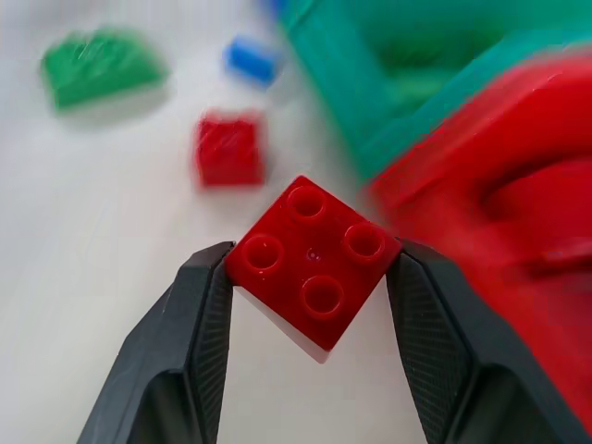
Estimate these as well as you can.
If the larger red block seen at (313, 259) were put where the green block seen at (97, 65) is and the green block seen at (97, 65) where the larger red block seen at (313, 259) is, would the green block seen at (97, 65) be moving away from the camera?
no
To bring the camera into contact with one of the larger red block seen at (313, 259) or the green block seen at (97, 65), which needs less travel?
the larger red block
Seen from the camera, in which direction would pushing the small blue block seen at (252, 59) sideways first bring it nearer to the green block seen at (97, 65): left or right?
left
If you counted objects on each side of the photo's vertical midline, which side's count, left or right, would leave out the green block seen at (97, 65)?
right
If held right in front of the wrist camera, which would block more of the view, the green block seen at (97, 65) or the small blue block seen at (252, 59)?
the green block
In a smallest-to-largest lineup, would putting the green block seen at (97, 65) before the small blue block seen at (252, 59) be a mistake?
yes
